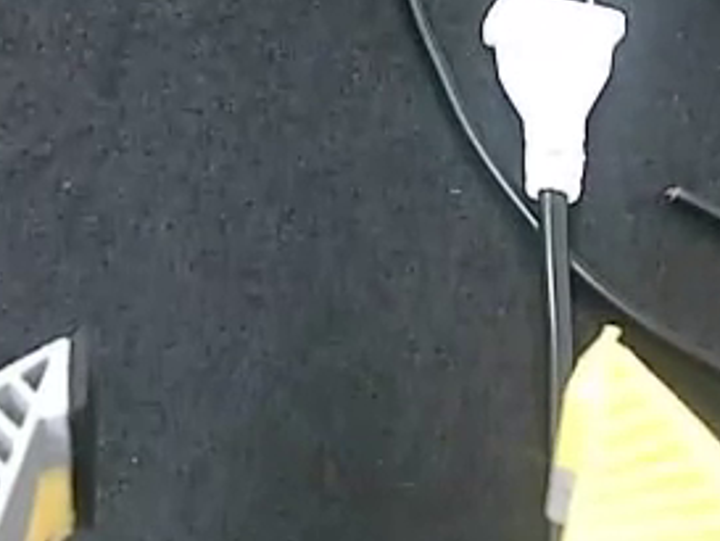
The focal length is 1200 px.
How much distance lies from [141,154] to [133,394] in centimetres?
4.3

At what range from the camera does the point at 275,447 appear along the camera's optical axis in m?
0.201

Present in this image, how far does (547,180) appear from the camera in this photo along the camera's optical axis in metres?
0.219

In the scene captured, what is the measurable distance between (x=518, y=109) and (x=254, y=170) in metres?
0.049

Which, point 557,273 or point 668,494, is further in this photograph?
point 557,273

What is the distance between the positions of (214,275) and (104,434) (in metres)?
0.033

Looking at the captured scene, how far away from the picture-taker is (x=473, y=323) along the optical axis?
0.217 m

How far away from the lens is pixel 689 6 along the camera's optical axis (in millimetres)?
250

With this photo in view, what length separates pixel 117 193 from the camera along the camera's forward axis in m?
0.206

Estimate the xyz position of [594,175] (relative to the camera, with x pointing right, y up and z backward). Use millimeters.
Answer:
(43, 18, -233)

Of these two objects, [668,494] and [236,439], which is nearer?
[668,494]

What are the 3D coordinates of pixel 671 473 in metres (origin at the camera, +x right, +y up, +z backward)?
(0.026, -0.017, -0.113)

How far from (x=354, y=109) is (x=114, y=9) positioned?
4.8 cm

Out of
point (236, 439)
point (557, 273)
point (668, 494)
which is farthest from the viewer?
point (557, 273)

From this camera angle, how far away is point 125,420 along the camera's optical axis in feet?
0.640

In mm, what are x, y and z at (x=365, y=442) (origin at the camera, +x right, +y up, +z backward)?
(1, -28, -206)

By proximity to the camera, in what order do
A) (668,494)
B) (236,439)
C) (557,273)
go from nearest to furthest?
1. (668,494)
2. (236,439)
3. (557,273)

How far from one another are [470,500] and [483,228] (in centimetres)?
4.8

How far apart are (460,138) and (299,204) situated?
0.112 ft

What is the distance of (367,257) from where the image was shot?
0.707ft

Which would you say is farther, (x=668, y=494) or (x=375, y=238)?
(x=375, y=238)

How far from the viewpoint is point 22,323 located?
195 mm

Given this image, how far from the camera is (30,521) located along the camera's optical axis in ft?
0.351
